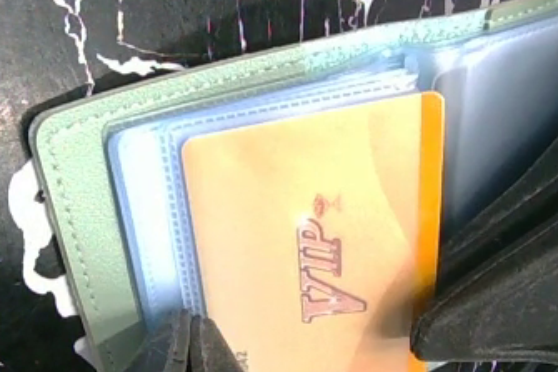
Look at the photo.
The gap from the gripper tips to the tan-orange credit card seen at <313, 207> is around 1.6 in.
